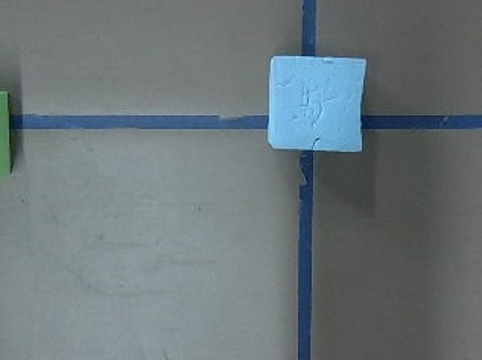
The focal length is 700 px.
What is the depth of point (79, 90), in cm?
50.5
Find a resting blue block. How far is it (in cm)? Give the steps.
Location: (315, 91)
Edges: (269, 102), (360, 105)
Apparent size = sqrt((360 - 269)^2 + (105 - 102)^2) = 91 px
Physical size ≈ 5.8 cm
Distance = focal length * physical size / apparent size = 700 * 5.8 / 91 = 44.6 cm
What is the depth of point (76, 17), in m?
0.497
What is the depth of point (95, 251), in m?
0.523
